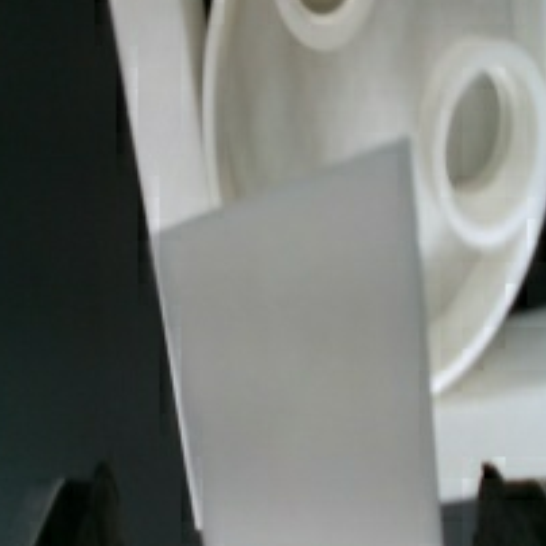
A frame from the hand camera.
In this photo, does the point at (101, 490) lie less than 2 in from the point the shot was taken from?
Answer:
no
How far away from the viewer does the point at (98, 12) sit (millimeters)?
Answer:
The depth is 149 mm.
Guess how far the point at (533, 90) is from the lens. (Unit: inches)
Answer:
Somewhere near 4.8 in.
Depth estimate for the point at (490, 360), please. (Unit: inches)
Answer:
Roughly 5.6 in.
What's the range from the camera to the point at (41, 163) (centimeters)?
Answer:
Estimated at 16.2 cm.
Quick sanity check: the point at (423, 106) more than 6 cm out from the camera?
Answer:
yes
